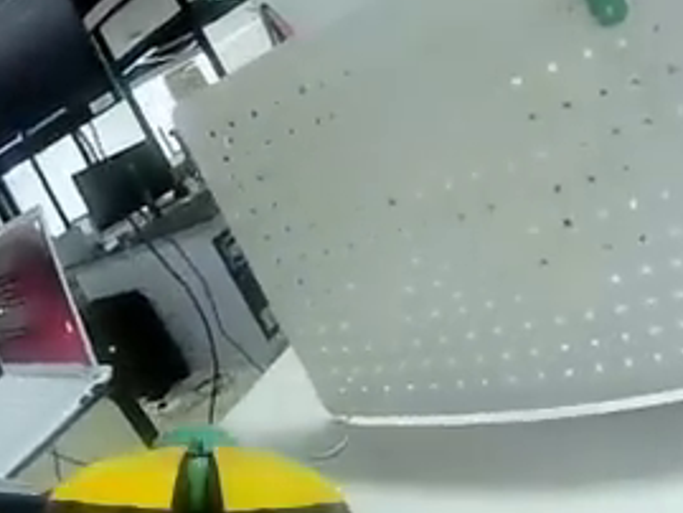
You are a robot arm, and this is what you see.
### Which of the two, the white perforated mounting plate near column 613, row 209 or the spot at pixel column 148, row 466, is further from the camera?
It's the white perforated mounting plate near column 613, row 209.

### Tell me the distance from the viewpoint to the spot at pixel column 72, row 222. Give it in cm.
The depth is 494.3 centimetres.

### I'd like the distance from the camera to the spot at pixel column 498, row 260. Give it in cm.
About 39.3 centimetres from the camera.

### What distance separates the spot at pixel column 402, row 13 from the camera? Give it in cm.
Looks like 33.0 centimetres.

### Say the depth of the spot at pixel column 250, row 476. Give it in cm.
It's 9.4 centimetres away.

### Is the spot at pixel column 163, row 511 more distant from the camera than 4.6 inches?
no

